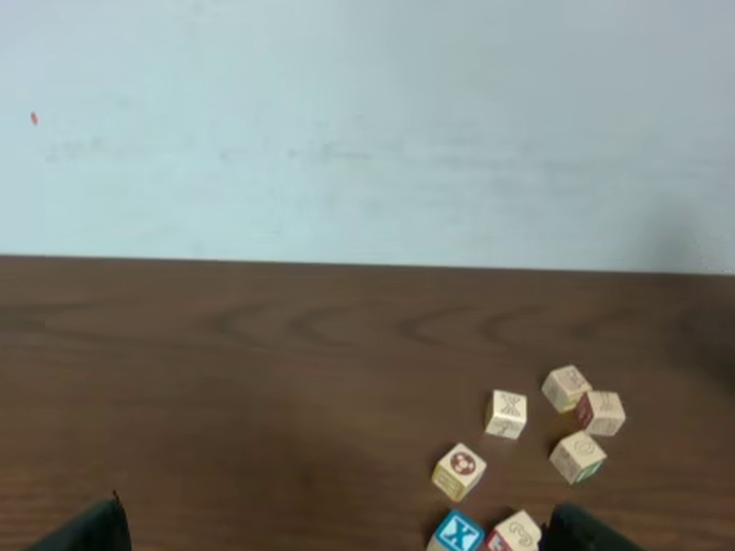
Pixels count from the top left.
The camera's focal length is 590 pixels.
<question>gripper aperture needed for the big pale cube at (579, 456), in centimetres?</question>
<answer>3.9 cm</answer>
